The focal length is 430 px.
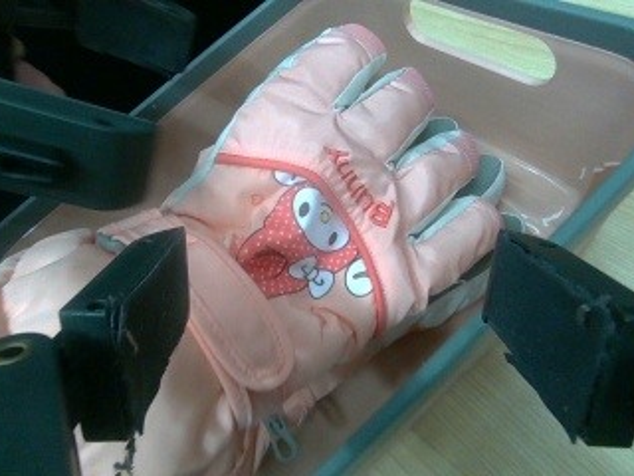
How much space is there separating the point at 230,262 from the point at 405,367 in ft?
0.373

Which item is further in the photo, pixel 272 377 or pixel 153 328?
pixel 272 377

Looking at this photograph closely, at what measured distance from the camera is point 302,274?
14.2cm

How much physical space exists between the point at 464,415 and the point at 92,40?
20.9 cm

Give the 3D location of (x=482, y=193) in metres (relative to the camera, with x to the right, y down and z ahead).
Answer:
(0.074, -0.020, 0.198)

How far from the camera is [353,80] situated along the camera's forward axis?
163mm

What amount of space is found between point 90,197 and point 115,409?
5.1cm

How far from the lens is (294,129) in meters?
0.143

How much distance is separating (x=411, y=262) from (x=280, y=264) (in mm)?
45

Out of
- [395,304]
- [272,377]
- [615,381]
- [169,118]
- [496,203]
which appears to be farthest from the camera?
[169,118]

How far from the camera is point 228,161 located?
0.144 meters

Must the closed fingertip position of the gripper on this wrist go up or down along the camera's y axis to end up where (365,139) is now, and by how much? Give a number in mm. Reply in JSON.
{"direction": "up", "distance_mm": 41}

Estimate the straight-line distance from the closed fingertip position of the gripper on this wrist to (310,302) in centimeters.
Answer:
2.9

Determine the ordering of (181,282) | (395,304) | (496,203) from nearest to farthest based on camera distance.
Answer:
(181,282) < (395,304) < (496,203)

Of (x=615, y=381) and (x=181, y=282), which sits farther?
(x=181, y=282)

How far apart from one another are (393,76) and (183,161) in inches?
5.22

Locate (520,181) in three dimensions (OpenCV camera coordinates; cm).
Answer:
(10.5, -2.9, 22.9)

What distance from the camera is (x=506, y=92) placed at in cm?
20.9

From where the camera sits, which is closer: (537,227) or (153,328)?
(153,328)

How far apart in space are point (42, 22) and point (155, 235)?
0.103 m

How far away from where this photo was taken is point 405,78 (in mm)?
179

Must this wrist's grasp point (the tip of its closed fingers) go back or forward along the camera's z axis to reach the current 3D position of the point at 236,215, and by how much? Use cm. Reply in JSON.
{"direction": "forward", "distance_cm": 2.7}

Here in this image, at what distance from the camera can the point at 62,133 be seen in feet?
0.284

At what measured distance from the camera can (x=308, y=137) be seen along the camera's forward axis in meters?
0.143

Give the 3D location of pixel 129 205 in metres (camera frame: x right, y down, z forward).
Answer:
(-0.045, -0.008, 0.100)

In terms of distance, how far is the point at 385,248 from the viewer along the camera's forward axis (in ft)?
0.472

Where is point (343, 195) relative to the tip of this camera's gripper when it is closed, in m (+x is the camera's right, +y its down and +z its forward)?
(0.006, -0.020, 0.030)
